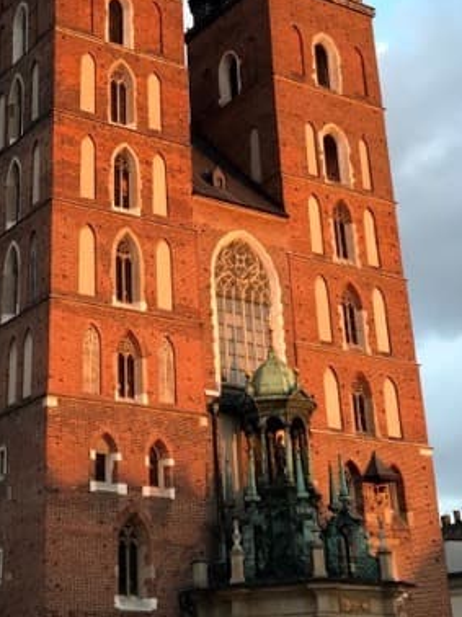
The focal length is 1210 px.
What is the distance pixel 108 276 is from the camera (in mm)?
35281

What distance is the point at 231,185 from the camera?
135ft

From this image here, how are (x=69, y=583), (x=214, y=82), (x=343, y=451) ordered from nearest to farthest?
(x=69, y=583), (x=343, y=451), (x=214, y=82)

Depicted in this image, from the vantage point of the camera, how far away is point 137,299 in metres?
35.7

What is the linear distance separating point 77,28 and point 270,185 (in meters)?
8.76

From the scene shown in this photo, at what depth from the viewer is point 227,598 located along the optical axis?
3238 centimetres

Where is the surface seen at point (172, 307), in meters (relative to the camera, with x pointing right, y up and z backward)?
(-1.75, 0.03, -36.29)

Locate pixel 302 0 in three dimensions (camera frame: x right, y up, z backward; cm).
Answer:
(273, 1142, -4431)

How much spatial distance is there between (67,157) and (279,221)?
8.10 m

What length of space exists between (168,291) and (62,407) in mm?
5453

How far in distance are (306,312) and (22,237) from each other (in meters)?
9.62

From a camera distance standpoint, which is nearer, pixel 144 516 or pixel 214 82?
pixel 144 516

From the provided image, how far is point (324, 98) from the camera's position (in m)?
43.4

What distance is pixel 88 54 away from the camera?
37.8 meters

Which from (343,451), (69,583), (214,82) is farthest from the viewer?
(214,82)

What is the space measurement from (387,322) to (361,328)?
3.84 feet

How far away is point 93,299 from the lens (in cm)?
3467

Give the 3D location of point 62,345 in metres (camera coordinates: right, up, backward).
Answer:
(-4.66, -1.02, -33.60)

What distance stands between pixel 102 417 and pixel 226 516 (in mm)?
4594

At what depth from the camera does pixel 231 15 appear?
45.4 meters

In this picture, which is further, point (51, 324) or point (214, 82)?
point (214, 82)

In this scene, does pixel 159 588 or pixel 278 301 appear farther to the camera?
pixel 278 301

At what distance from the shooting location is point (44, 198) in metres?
35.3
